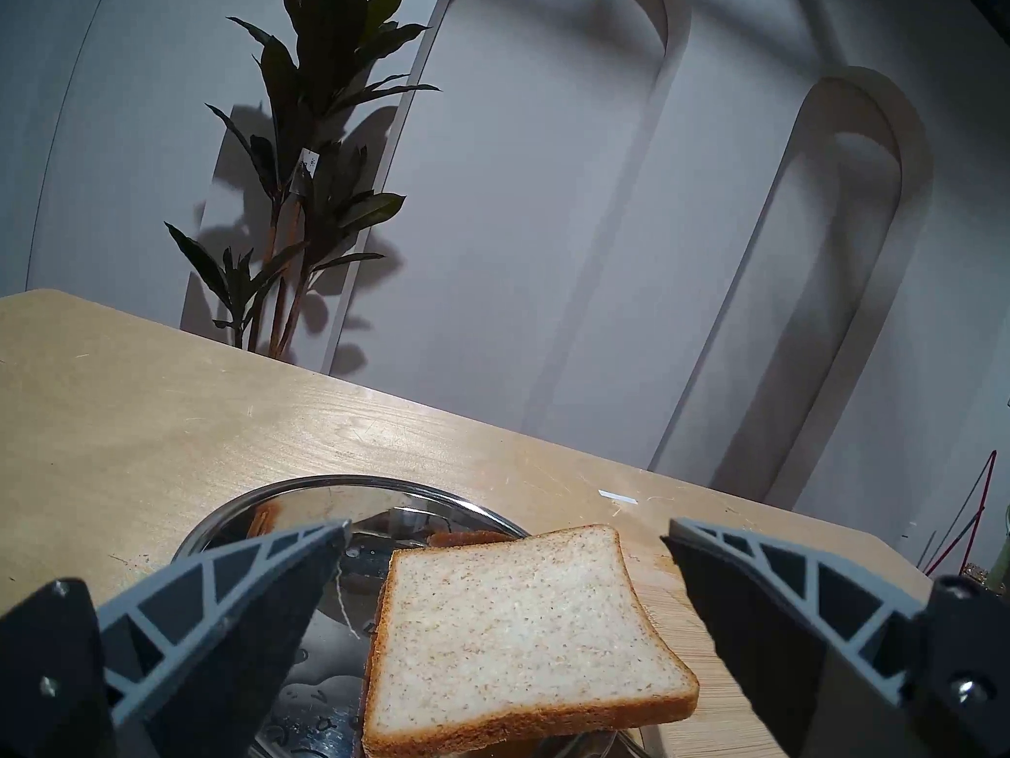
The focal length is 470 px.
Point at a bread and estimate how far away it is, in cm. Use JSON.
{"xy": [522, 639], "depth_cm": 20.3}
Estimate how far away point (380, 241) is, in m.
1.674
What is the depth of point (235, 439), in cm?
33.3
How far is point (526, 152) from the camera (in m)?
1.655
